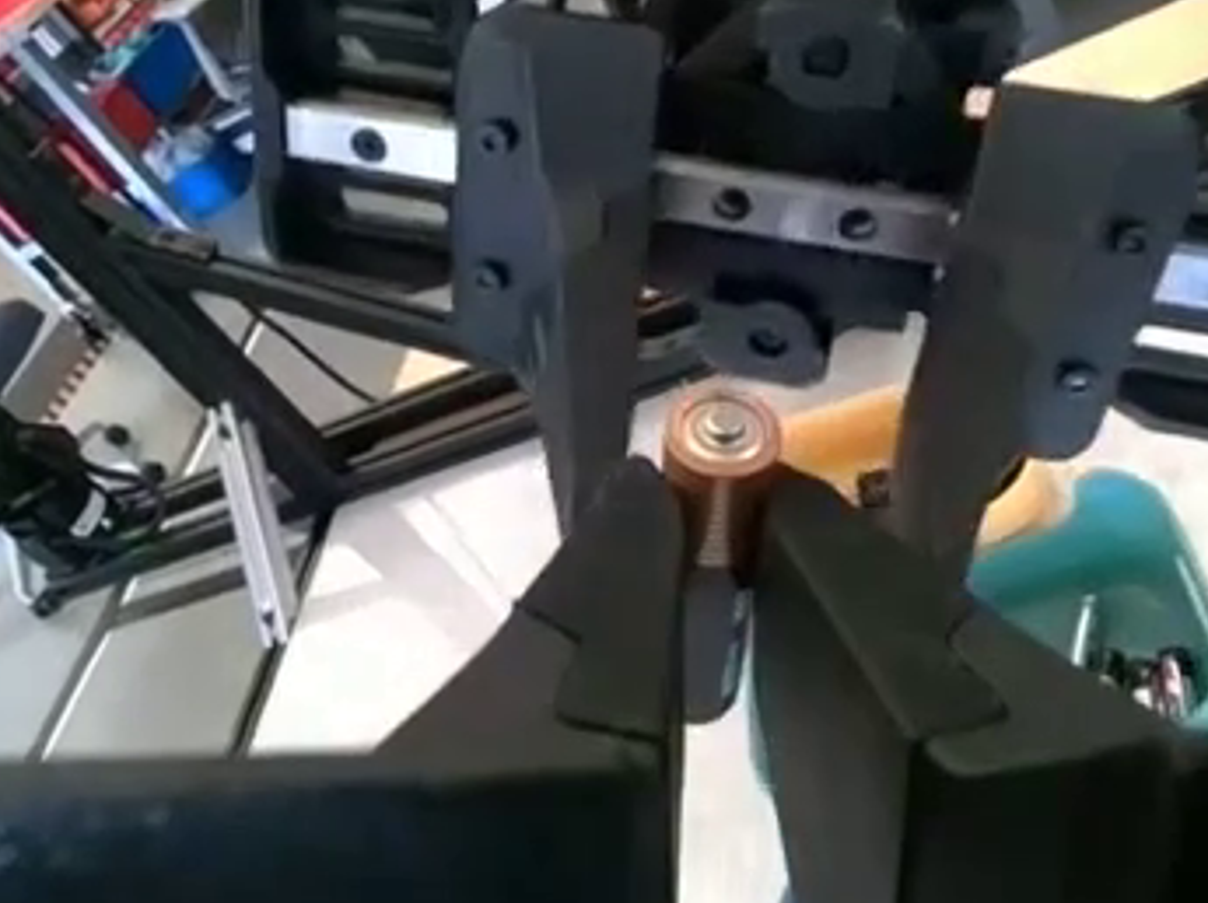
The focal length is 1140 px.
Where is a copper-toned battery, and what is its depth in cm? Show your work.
Location: (723, 428)
Opposite edges: (698, 536), (736, 390)
Size in the image = sqrt((736 - 698)^2 + (536 - 390)^2) = 151 px
Physical size: about 1.4 cm
Depth = focal length * physical size / size in the image = 1140 * 1.4 / 151 = 10.6 cm
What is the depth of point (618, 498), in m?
0.09
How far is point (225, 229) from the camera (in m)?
3.81
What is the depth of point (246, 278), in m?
0.65
